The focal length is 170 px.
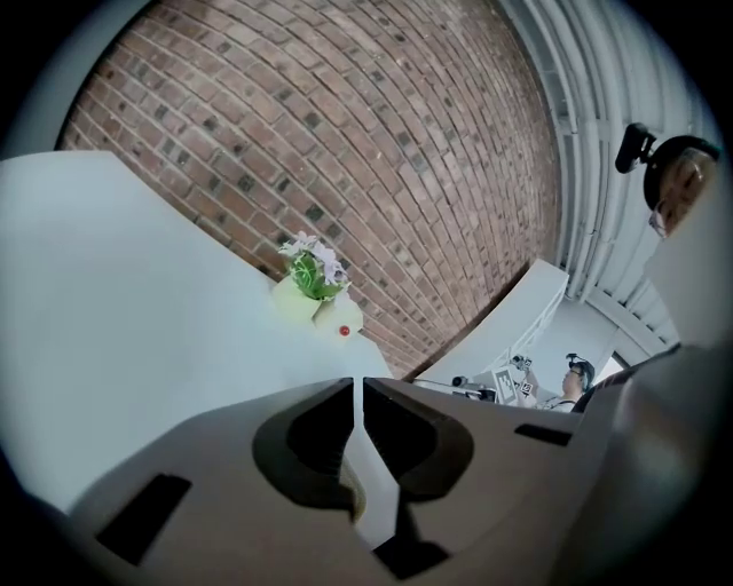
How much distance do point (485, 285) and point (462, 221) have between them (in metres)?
0.497

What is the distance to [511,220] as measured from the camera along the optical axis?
2.322ft

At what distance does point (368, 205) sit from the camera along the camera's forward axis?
48.0cm

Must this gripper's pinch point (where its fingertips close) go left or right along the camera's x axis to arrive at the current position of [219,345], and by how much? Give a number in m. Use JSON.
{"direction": "left", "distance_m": 0.234}

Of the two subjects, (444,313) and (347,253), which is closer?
(347,253)

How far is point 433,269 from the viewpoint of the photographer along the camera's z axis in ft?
2.288

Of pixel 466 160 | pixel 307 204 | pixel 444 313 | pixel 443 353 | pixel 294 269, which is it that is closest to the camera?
pixel 294 269

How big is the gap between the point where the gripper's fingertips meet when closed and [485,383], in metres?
0.199

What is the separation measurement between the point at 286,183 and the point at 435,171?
463mm

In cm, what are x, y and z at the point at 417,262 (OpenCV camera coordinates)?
(20.7, -11.9, 64.9)

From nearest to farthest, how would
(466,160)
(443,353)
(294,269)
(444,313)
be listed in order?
(294,269)
(466,160)
(444,313)
(443,353)

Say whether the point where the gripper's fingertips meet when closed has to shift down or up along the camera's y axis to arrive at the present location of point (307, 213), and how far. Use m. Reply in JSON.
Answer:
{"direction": "up", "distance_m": 0.274}

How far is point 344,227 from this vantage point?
1.618ft

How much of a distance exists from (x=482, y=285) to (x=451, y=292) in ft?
0.863

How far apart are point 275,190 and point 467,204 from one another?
67.5cm

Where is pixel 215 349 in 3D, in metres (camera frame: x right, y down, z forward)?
(-0.224, 0.086, 0.208)

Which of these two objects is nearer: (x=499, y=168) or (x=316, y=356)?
(x=316, y=356)

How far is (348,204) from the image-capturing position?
1.516ft

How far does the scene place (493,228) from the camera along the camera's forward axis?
0.691m

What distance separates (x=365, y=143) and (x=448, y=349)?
1194mm

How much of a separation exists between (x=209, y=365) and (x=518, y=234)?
1.343m

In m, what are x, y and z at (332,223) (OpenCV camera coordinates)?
(-0.091, -0.202, 0.477)

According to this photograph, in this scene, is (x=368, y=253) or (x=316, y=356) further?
(x=368, y=253)

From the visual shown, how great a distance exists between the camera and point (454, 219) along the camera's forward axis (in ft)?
1.963

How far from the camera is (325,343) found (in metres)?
0.457

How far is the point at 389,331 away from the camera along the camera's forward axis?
810 mm

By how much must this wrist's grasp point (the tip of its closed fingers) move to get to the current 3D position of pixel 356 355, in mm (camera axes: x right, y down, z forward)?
(-32, 149, 434)
